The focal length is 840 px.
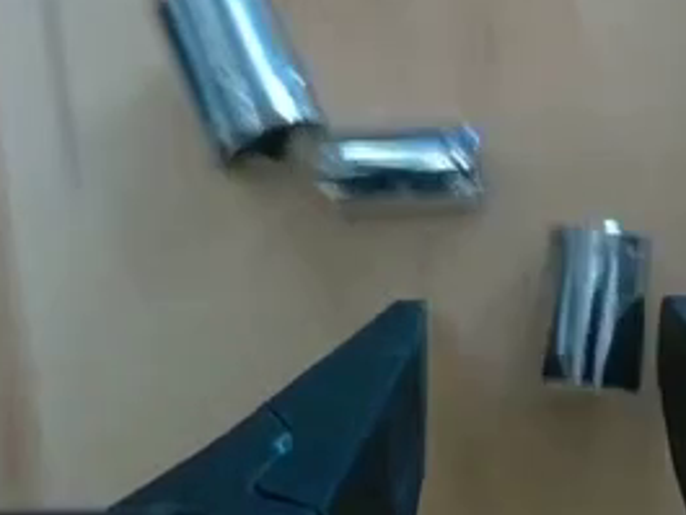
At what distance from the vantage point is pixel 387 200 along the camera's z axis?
0.396ft

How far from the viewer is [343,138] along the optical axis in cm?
12.1

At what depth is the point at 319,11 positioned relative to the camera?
0.129 meters

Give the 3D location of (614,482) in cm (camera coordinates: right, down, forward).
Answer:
(3.6, 3.0, 10.9)

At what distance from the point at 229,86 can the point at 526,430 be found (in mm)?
61

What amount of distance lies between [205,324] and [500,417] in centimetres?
4.4

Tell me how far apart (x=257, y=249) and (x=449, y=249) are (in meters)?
0.028

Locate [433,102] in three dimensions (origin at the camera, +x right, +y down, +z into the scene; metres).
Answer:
(0.013, -0.023, 0.122)

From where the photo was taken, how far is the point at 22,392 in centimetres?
13.1

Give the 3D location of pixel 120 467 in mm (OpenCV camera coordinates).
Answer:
(-30, 29, 126)

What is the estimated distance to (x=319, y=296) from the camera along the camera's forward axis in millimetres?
122

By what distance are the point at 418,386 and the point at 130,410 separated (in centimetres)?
5.0

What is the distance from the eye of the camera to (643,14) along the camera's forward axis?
11.6 centimetres

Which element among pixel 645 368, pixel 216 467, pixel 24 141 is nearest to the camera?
pixel 216 467

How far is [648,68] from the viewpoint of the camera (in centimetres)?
11.5

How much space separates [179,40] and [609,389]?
0.246 feet

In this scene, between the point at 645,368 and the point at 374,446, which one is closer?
the point at 374,446

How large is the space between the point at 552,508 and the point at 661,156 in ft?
0.164

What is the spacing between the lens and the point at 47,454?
128mm

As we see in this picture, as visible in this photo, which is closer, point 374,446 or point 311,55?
point 374,446

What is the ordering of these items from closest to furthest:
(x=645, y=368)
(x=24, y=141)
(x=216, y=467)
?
(x=216, y=467) < (x=645, y=368) < (x=24, y=141)

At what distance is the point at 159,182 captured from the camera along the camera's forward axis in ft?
0.430
